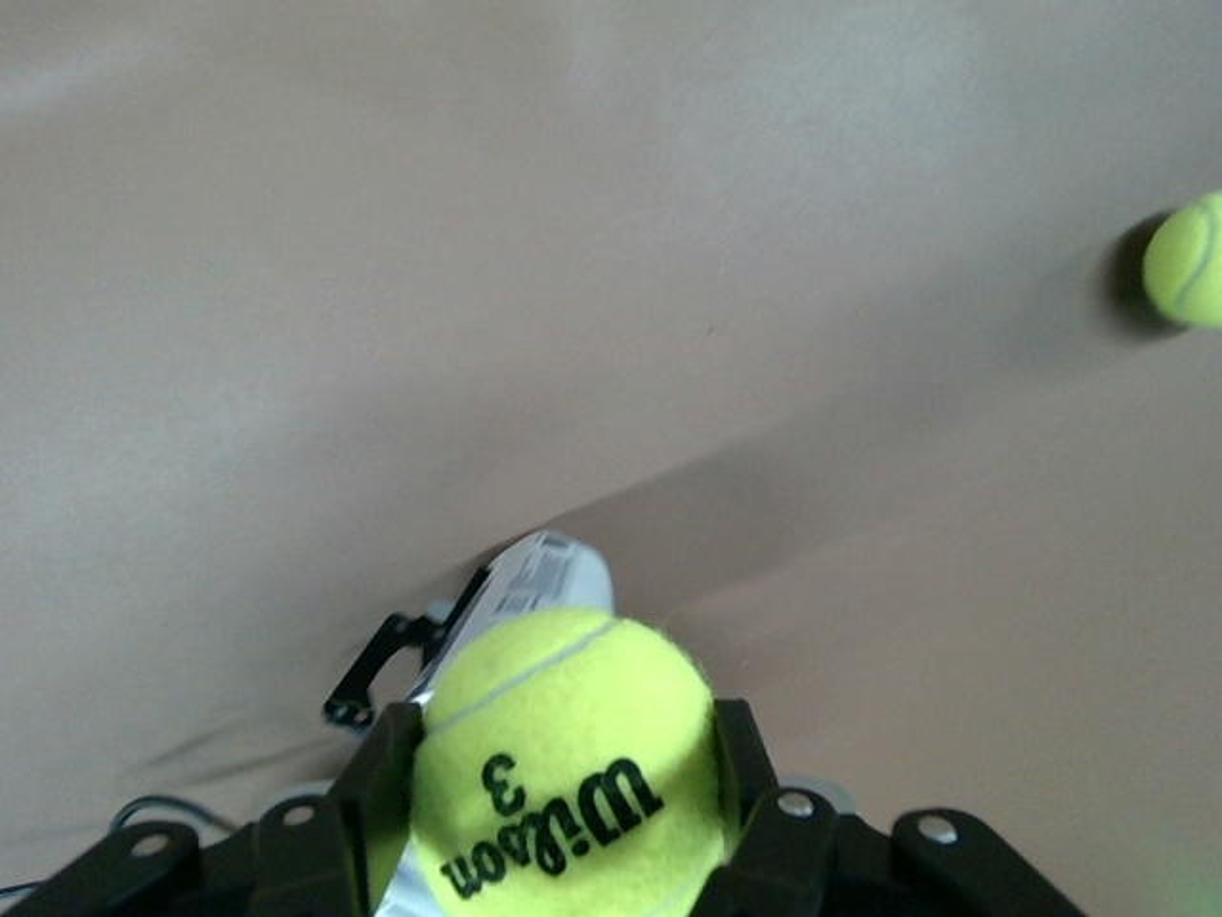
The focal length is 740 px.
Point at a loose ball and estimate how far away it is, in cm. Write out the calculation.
Pixel: (1188, 256)
Endpoints: (1181, 209), (1181, 325)
Apparent size = 325 - 209 = 116 px
True size ≈ 5.9 cm
Depth = focal length * true size / apparent size = 740 * 5.9 / 116 = 37.6 cm
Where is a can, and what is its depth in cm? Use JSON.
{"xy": [531, 572], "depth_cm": 35.2}
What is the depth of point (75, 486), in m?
0.420
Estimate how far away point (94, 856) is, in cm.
10.2
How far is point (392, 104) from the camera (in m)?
0.381
